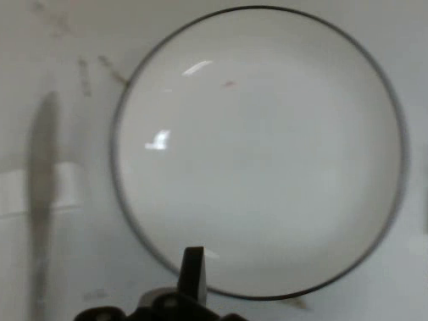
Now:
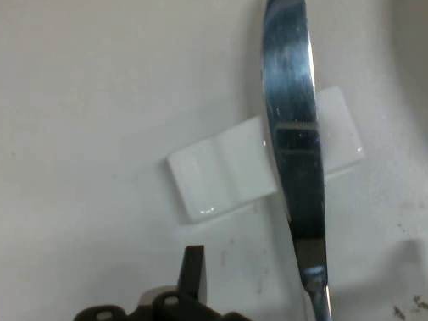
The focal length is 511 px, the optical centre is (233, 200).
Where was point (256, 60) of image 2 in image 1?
[44, 136]
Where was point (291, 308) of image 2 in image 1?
[27, 281]
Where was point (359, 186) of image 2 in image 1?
[81, 221]
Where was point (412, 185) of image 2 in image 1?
[108, 227]
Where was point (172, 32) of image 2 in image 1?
[4, 108]
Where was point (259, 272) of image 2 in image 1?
[15, 256]
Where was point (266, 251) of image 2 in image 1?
[22, 245]
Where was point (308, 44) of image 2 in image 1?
[60, 136]
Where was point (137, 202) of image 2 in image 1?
out of view
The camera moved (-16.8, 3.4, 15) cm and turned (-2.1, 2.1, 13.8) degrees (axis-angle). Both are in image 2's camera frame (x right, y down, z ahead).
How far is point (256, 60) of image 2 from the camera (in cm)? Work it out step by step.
Same point in image 1: (44, 136)
Lens distortion: small
Corrected for the turn = (44, 136) rotated by (2.1, -2.1, -13.8) degrees = (10, 166)
Disparity in x = 10 - 256 = -246 px
Pixels from centre = 10 - 233 = -223 px
Depth = (focal length × move right - pixels from centre × move ahead) / disparity = (511 × (-16.8) - (-223) × 15) / (-246) = (-8584.8 - (-3345)) / (-246) = -5239.8 / (-246) = 21.3 cm
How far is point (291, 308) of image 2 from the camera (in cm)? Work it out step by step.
Same point in image 1: (27, 281)
Lens distortion: small
Corrected for the turn = (27, 281) rotated by (2.1, -2.1, -13.8) degrees = (30, 312)
Disparity in x = 30 - 291 = -261 px
Pixels from centre = 30 - 233 = -203 px
Depth = (focal length × move right - pixels from centre × move ahead) / disparity = (511 × (-16.8) - (-203) × 15) / (-261) = (-8584.8 - (-3045)) / (-261) = -5539.8 / (-261) = 21.2 cm
